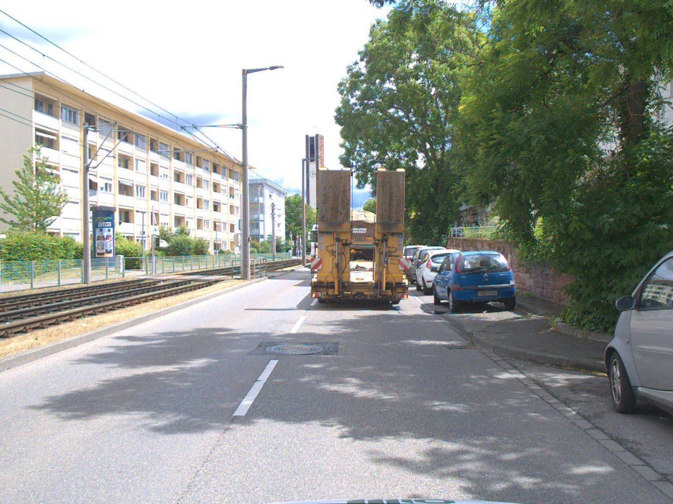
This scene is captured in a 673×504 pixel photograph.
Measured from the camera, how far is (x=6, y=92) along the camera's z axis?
54.3 meters

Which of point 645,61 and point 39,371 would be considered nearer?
point 645,61

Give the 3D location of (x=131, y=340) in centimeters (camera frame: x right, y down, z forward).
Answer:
(-342, 141, 1149)

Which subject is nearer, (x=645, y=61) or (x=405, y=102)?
(x=645, y=61)

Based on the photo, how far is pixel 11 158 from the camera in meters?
54.7

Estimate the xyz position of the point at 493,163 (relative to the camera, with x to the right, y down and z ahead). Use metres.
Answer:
(2.22, -1.19, 9.52)

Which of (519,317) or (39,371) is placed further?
(519,317)

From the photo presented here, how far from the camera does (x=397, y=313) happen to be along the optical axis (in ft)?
54.6

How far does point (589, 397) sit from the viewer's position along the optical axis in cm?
695

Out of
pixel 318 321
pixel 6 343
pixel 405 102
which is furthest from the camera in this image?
pixel 405 102

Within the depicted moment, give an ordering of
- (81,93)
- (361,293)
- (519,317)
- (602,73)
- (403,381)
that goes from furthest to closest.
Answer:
(81,93) > (361,293) > (519,317) > (403,381) > (602,73)

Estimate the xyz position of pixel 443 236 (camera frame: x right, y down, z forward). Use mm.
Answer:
(6451, -919, 40803)

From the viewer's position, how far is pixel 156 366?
8876mm

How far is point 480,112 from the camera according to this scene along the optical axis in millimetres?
10502

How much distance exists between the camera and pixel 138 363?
9.15m

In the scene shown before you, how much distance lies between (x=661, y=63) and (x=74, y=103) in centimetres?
6079

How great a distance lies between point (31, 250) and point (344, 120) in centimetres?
1874

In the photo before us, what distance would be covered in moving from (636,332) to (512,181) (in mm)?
3898

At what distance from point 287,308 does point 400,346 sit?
293 inches

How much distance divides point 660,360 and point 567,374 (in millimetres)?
2706

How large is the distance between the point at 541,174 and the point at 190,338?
633 cm

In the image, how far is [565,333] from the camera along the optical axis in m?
10.7

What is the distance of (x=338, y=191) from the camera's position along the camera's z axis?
17.1 metres
